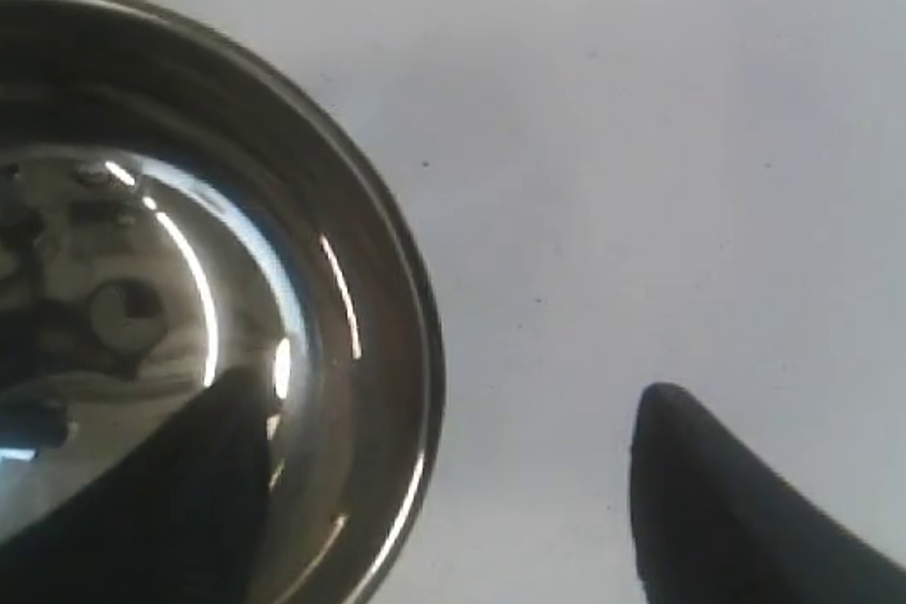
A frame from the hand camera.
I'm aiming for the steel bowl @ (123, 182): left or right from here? left
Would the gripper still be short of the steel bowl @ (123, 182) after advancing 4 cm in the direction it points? yes
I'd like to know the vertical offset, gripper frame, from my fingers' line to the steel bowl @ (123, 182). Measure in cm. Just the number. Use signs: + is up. +3.2
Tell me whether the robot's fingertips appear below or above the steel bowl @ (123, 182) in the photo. below
